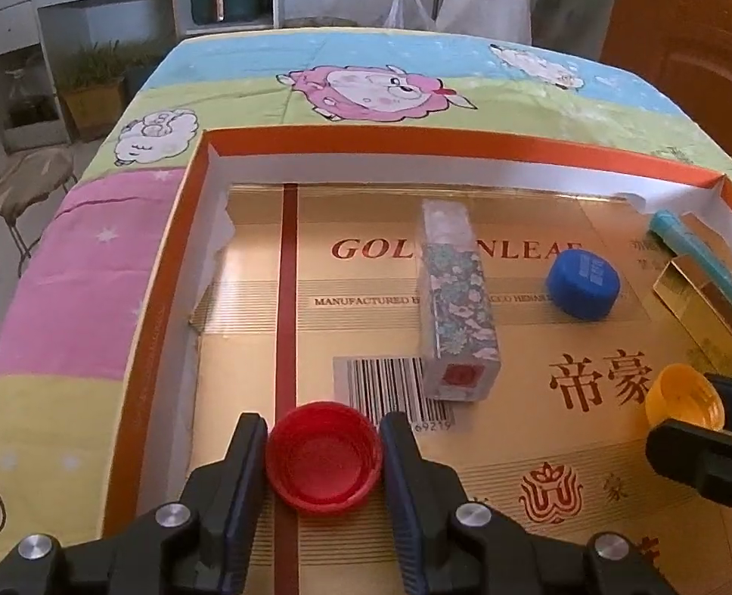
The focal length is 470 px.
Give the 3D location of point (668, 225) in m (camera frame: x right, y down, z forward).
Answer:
(0.160, -0.038, 0.205)

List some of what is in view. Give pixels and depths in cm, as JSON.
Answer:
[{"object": "cartoon-sheep cloth", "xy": [377, 88], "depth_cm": 30.7}, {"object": "stool", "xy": [29, 172], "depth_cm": 85.6}, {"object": "red bottle cap", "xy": [324, 467], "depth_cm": 11.8}, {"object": "cardboard tray", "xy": [407, 149], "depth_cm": 20.1}]

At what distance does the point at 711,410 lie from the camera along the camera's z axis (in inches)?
4.93

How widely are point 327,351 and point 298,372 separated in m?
0.012

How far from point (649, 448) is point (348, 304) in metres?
0.114

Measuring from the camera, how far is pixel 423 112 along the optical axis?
0.287 meters

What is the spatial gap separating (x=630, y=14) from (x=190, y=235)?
0.981m

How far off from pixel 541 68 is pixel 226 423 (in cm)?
42.8

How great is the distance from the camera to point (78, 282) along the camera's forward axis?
16.1 centimetres

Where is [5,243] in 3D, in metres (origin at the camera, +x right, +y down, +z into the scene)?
(-1.071, -0.170, 1.078)

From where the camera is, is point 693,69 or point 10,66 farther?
point 10,66

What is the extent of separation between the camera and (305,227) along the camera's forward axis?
0.192 metres

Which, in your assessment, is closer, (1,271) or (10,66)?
(1,271)

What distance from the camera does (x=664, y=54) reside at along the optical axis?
64.3 centimetres

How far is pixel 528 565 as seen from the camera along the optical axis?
6.5 cm

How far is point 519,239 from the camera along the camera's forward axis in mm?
198

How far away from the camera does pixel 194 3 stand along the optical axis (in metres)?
1.240

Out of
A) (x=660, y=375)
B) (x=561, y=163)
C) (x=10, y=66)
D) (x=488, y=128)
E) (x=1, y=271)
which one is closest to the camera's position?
(x=660, y=375)
